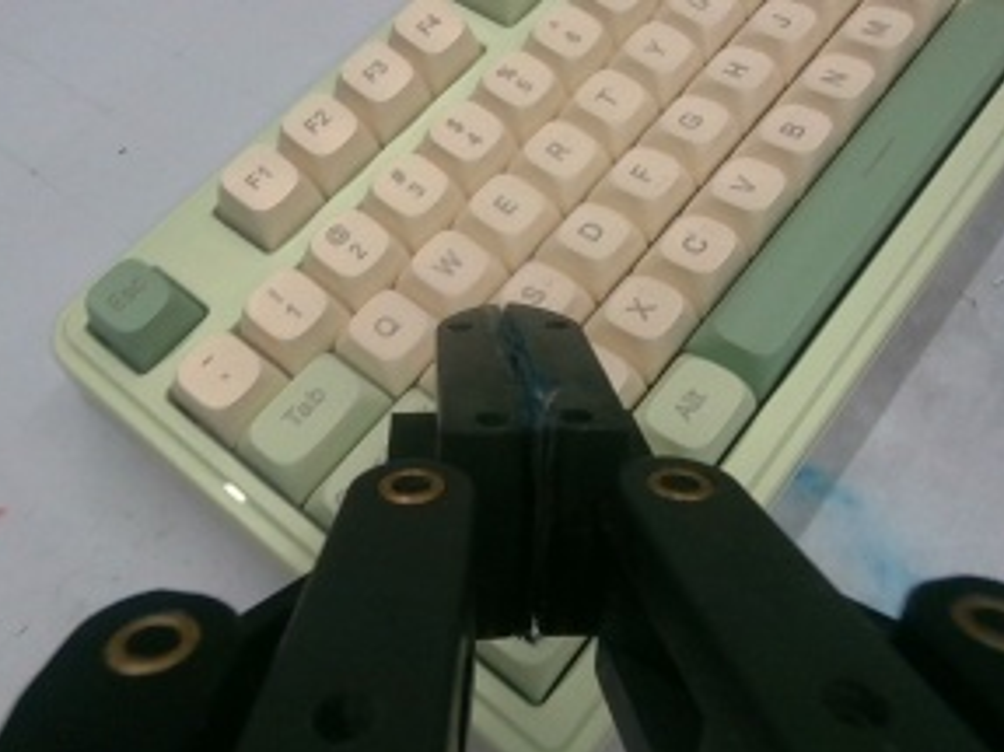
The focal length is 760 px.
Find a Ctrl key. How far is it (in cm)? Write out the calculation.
Position in the image: (145, 313)
Opposite edges: (104, 277), (173, 346)
Size in pixels = sqrt((173 - 104)^2 + (346 - 277)^2) = 98 px
Real size ≈ 1.9 cm
Depth = focal length * real size / size in pixels = 760 * 1.9 / 98 = 14.7 cm
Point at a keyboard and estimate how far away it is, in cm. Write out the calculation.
Position in the image: (694, 173)
Opposite edges: (58, 332), (985, 192)
Size in pixels = sqrt((985 - 58)^2 + (332 - 192)^2) = 938 px
Real size ≈ 20.3 cm
Depth = focal length * real size / size in pixels = 760 * 20.3 / 938 = 16.4 cm
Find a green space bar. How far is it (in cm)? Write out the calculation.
Position in the image: (753, 334)
Opposite edges: (840, 154), (904, 202)
Size in pixels = sqrt((904 - 840)^2 + (202 - 154)^2) = 80 px
Real size ≈ 1.6 cm
Depth = focal length * real size / size in pixels = 760 * 1.6 / 80 = 15.2 cm
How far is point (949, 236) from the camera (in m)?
0.159
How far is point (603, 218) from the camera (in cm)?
15.9
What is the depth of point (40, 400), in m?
0.193
